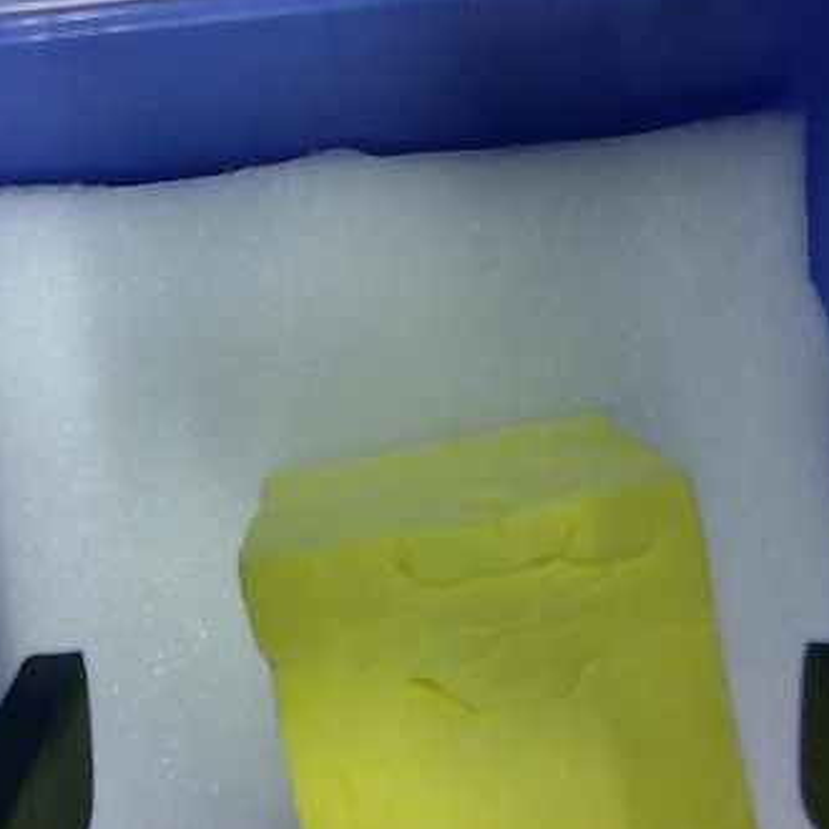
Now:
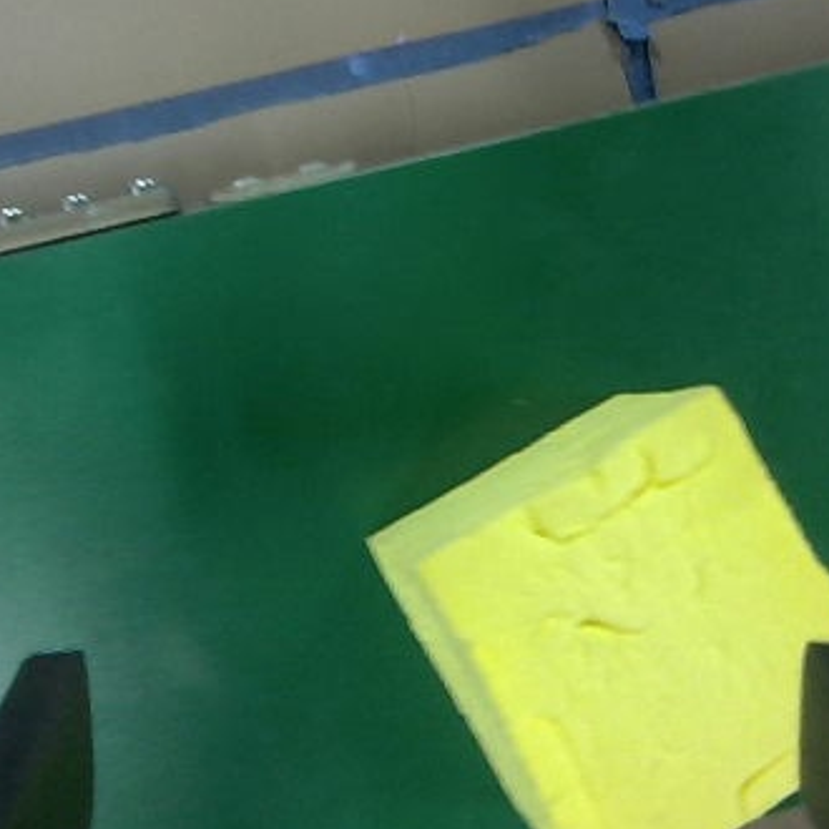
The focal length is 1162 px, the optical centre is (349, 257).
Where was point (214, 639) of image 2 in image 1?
out of view
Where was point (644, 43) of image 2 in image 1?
out of view
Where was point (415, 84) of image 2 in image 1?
out of view
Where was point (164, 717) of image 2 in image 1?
out of view
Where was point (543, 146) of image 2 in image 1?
out of view
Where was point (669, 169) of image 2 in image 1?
out of view
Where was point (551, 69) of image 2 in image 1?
out of view
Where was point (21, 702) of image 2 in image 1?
on the gripper
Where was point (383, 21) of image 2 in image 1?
out of view
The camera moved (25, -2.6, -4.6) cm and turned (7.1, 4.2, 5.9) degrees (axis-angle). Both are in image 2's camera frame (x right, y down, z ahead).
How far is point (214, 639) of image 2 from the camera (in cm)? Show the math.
Match in image 1: out of view, so can't triangulate
Depth ≈ 23.3 cm
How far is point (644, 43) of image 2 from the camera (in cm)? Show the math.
Match in image 1: out of view, so can't triangulate
Depth ≈ 32.4 cm
